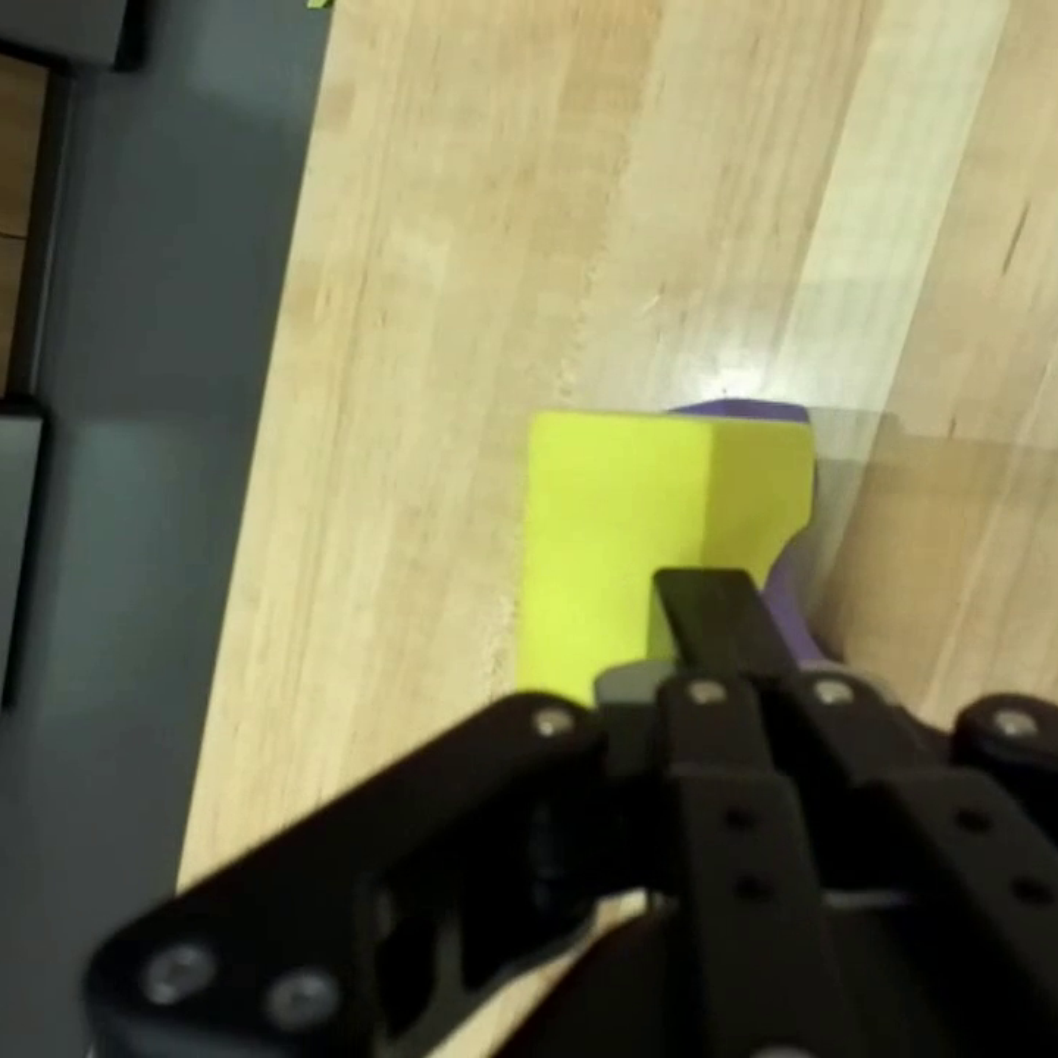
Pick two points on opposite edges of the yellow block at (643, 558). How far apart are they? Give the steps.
True span ≈ 4.2 cm
Edge pixels: (521, 551), (771, 567)
Span in the image = √((771 - 521)² + (567 - 551)²) = 251 px
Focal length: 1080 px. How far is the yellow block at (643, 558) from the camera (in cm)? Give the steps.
Distance = focal length · true span / span in the image = 1080 · 4.2 / 251 = 18.1 cm
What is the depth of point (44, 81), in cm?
220.7
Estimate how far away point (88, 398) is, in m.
2.446
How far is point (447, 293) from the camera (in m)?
0.311
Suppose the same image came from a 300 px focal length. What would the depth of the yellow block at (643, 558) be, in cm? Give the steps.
Distance = focal length · true span / span in the image = 300 · 4.2 / 251 = 5.0 cm
